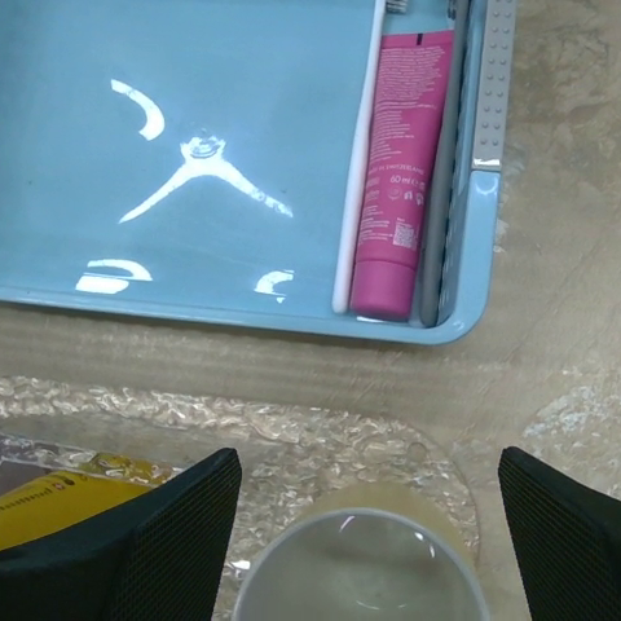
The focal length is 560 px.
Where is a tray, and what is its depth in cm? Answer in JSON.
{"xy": [84, 149], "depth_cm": 30.3}
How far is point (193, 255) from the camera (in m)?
0.292
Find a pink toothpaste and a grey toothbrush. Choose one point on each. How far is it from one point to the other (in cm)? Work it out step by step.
Pink toothpaste: at (415, 54), depth ≈ 28.5 cm
Grey toothbrush: at (435, 225), depth ≈ 26.3 cm
Gap across the image ≈ 9.1 cm
Depth gap = 28.5 - 26.3 = 2.2 cm
Straight-line distance = √(gap across the image² + depth gap²) = √(9.1² + 2.2²) = 9.4 cm
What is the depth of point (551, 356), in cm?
27.6
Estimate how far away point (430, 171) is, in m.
0.269
